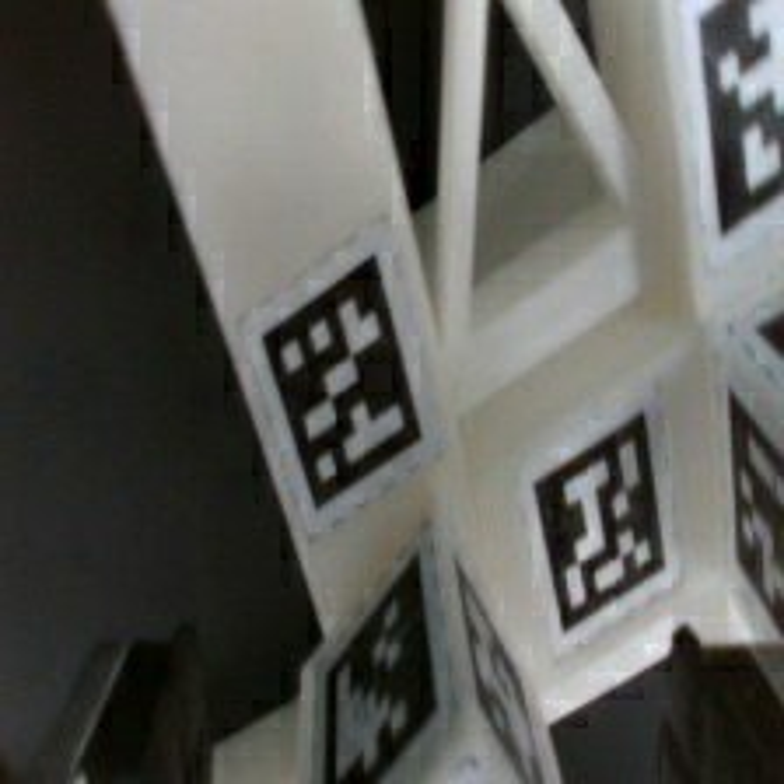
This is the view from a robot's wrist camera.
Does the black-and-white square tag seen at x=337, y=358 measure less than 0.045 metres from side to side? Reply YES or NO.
YES
